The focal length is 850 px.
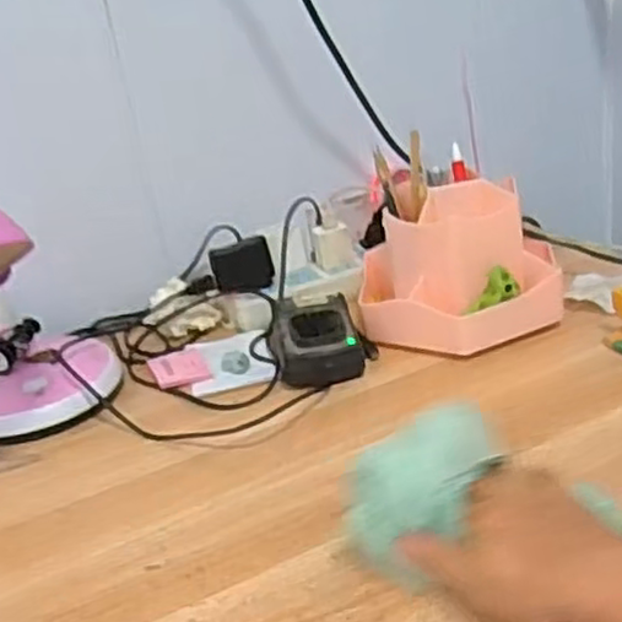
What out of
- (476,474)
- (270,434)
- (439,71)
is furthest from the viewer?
(439,71)

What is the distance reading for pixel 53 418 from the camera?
2.282 ft

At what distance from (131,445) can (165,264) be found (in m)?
0.264

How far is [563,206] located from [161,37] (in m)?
0.553

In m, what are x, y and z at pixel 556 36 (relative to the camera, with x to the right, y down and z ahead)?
(0.299, -0.330, 1.026)

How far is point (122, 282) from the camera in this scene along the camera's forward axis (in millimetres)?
867

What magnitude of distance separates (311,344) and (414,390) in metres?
0.099

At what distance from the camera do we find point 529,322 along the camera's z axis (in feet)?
2.287

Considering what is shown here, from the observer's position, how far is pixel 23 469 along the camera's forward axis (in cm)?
64.9

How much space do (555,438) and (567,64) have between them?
0.641 metres

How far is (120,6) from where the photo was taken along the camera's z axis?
809mm

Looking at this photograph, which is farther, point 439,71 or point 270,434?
point 439,71

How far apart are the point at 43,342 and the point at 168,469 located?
22.0 centimetres

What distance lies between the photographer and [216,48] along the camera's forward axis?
2.786ft

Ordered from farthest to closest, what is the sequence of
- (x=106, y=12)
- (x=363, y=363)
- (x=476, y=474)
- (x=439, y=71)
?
(x=439, y=71), (x=106, y=12), (x=363, y=363), (x=476, y=474)

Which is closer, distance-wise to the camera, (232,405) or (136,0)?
(232,405)

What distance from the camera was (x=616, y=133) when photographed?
1085 millimetres

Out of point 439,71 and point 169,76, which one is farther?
point 439,71

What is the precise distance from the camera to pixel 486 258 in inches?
27.77

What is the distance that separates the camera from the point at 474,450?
504mm

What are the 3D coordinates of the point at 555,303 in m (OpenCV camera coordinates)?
(0.208, -0.006, 0.705)

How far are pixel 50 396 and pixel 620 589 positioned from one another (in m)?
0.479

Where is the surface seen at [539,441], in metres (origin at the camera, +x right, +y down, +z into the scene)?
(0.155, 0.088, 0.557)
